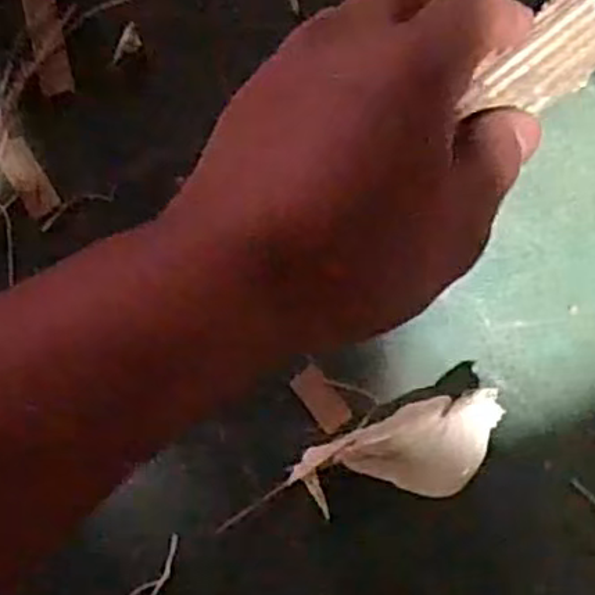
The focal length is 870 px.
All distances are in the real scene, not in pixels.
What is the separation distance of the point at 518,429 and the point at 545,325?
6.2 centimetres

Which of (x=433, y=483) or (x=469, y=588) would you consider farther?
(x=469, y=588)

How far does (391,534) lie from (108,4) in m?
0.336

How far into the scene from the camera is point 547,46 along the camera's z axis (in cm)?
29.5

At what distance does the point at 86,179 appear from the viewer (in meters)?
0.475

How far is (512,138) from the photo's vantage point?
0.274 metres

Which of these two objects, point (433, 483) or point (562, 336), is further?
point (562, 336)

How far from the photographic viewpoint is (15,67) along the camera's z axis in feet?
1.539

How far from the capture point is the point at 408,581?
500 mm

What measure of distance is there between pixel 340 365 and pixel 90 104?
197 mm

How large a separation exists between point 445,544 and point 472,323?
0.427 feet

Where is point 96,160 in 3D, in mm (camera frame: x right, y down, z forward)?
(-109, -74, 476)

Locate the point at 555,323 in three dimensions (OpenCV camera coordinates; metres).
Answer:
(0.149, 0.016, 0.499)

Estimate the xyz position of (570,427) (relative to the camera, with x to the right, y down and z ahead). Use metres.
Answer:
(0.157, 0.075, 0.496)

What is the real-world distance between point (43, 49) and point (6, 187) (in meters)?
0.077

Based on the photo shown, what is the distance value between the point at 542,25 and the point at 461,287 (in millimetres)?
220

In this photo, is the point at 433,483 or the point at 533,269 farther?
the point at 533,269

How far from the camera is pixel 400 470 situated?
0.450m

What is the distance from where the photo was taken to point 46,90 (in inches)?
18.62

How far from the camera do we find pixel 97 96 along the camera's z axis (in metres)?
0.478

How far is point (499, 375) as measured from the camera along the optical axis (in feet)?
1.623
